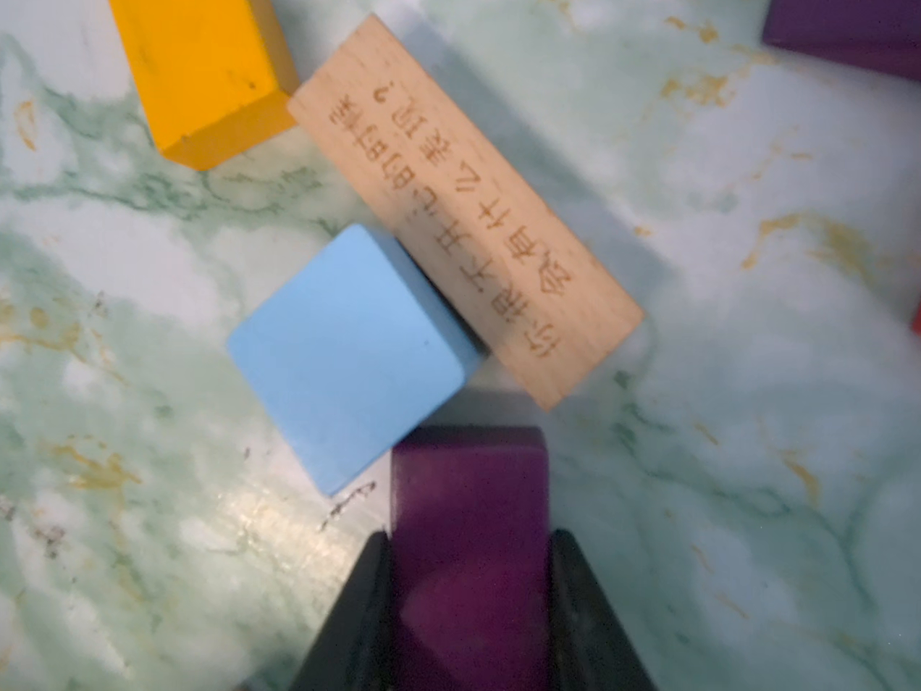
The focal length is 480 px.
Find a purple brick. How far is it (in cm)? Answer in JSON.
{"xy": [467, 475], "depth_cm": 8.5}
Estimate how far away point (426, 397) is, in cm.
8.0
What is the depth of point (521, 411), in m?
0.104
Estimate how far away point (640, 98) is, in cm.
10.3
